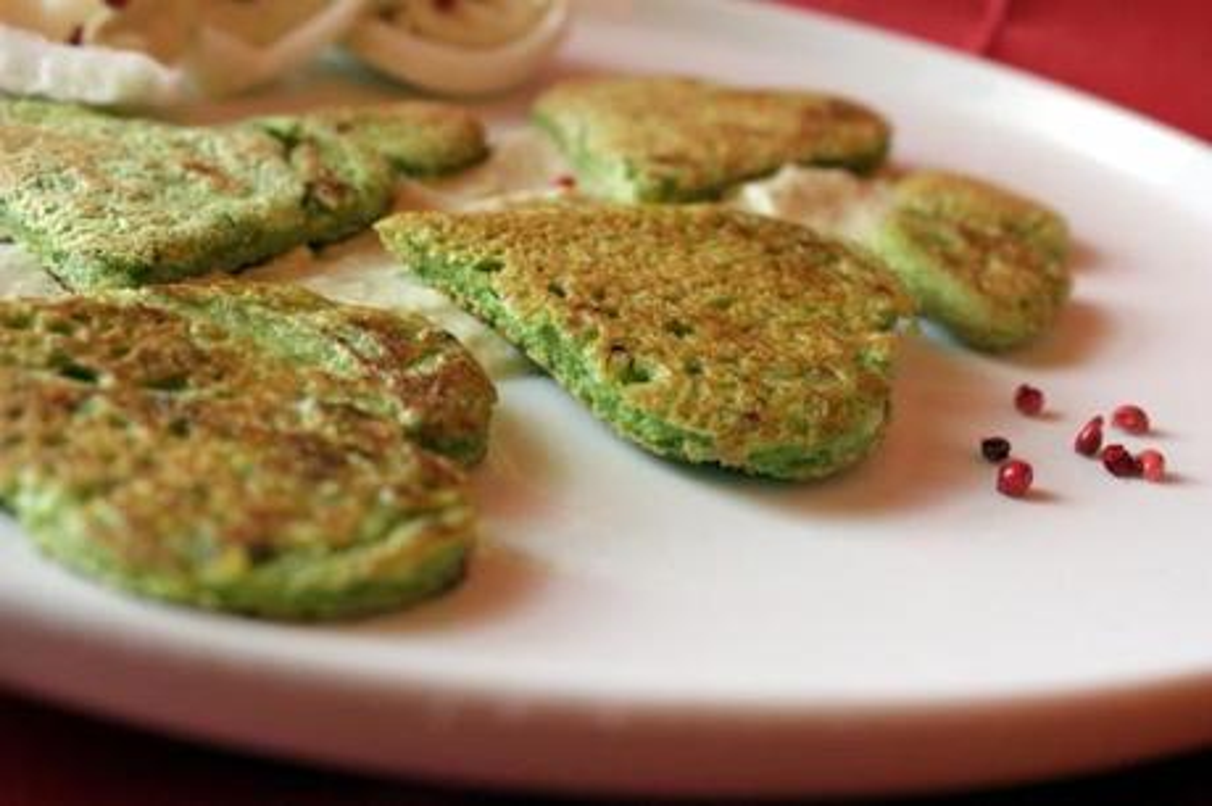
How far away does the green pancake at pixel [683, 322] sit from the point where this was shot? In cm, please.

The depth is 38.7 cm.

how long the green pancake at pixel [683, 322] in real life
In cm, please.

Around 7.3 cm long.

